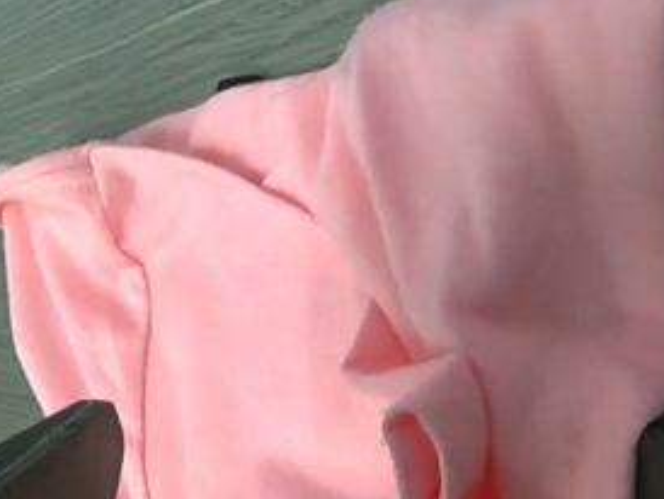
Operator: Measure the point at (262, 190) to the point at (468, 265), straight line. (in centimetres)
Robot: 7.2 cm.
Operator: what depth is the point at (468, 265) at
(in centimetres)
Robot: 14.4 cm.
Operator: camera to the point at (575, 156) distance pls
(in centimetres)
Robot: 13.4 cm.
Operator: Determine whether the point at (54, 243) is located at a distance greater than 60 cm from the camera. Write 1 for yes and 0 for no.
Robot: 0
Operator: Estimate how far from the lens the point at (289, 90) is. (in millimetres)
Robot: 196 mm.
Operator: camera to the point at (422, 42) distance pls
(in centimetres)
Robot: 15.0 cm.
